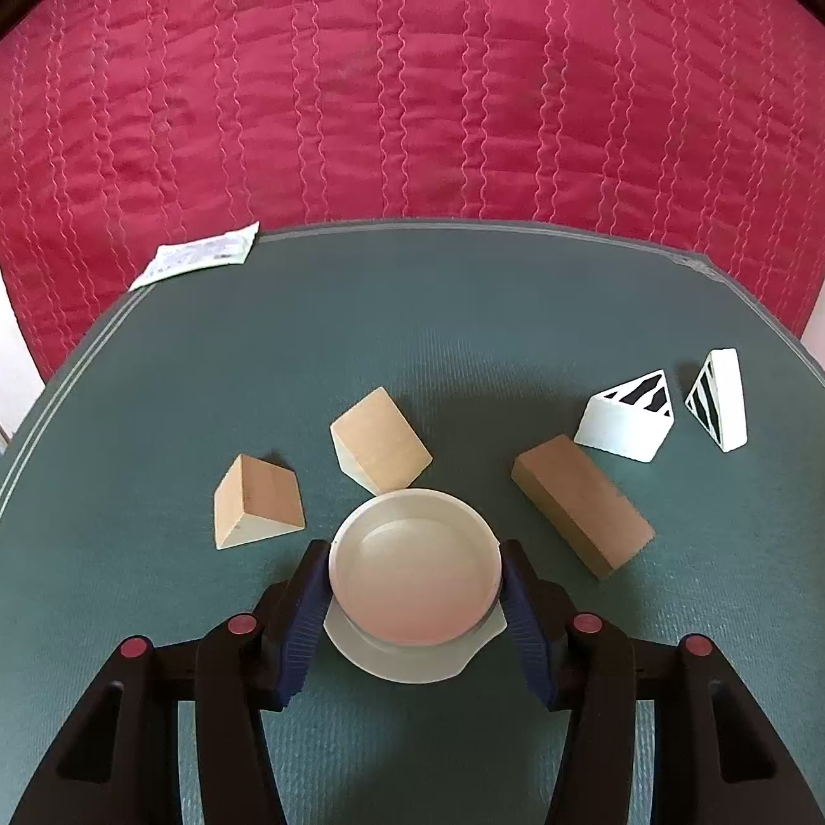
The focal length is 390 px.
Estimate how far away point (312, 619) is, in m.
0.09
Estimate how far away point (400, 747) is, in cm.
9.7
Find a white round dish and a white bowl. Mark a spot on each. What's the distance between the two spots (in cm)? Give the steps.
White round dish: pixel (410, 666), depth: about 10.8 cm
White bowl: pixel (414, 565), depth: about 11.2 cm
Difference across the image: about 3.3 cm
Depth difference = 11.2 - 10.8 = 0.4 cm
Total distance = sqrt(difference across the image^2 + depth difference^2) = sqrt(3.3^2 + 0.4^2) = 3.3 cm
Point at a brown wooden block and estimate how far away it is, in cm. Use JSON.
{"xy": [593, 516], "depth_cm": 13.7}
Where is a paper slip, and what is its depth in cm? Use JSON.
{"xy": [174, 259], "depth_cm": 35.3}
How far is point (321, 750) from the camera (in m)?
0.09
